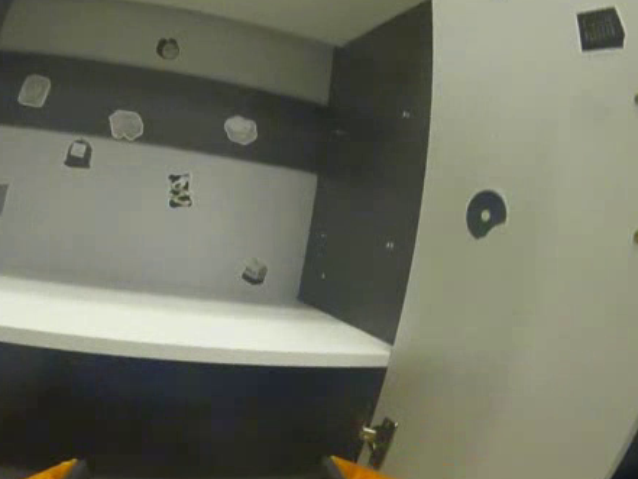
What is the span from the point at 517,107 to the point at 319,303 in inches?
15.28

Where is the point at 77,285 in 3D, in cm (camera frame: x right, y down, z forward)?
(-27.2, 6.0, 47.1)

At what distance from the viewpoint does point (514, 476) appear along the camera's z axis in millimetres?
270

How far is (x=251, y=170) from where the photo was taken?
637 mm

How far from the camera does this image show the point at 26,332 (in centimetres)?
28.0

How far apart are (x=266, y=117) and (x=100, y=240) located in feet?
0.998

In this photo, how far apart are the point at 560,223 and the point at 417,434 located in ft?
0.768

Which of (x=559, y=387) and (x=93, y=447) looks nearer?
(x=559, y=387)

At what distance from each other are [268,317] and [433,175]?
0.249 m

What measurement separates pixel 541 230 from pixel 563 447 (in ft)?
0.542

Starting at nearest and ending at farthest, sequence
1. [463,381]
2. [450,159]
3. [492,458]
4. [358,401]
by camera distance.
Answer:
1. [492,458]
2. [463,381]
3. [450,159]
4. [358,401]

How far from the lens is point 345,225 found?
58.5 cm

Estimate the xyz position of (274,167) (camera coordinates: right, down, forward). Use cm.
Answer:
(-6.2, -11.8, 65.3)

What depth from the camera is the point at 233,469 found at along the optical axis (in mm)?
445

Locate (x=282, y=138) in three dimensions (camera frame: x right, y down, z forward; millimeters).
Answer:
(-48, -166, 654)

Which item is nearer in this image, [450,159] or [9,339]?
[9,339]

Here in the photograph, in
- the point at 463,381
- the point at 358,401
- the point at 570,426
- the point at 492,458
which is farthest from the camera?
the point at 358,401

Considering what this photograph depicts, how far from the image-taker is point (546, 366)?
0.907 ft

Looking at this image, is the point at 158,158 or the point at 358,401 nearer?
the point at 358,401

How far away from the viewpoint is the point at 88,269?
552mm

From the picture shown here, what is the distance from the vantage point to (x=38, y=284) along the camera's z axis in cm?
43.6

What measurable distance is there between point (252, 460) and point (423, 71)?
1.716 ft

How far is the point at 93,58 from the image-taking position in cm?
52.2
